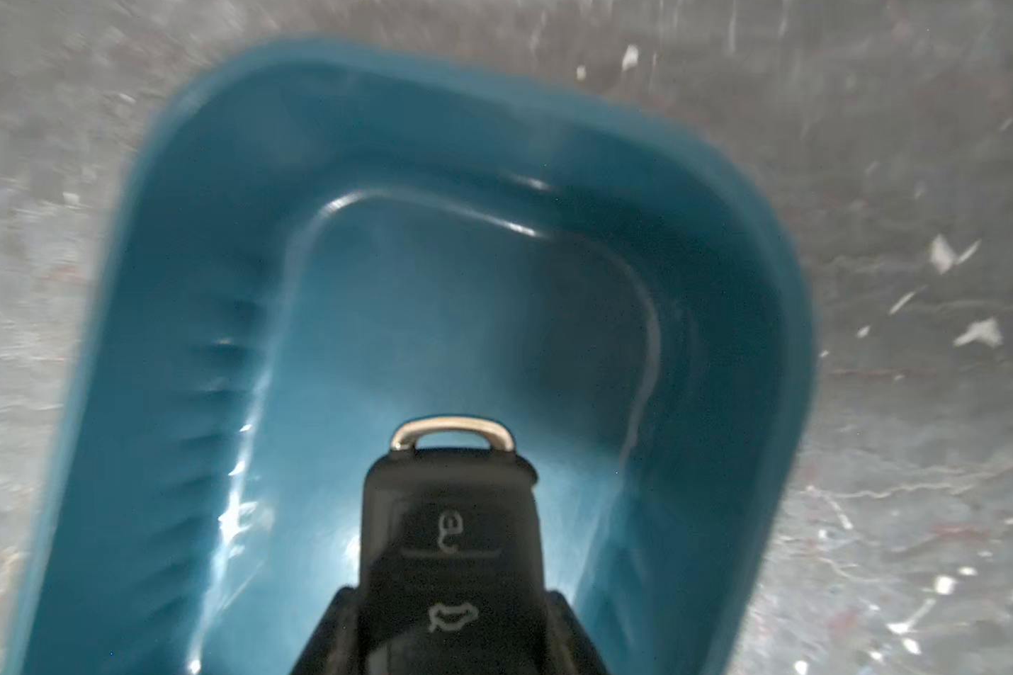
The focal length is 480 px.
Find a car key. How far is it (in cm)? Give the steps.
Position in the image: (452, 570)
Opposite edges: (361, 590), (543, 590)
Size in the image = 543 - 361 = 182 px
Physical size ≈ 3.1 cm
Depth = focal length · physical size / size in the image = 480 · 3.1 / 182 = 8.2 cm
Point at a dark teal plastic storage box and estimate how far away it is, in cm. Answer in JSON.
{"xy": [405, 239], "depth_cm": 17.6}
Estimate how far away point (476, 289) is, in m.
0.171
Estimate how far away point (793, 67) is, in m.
0.151
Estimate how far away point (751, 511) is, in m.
0.098
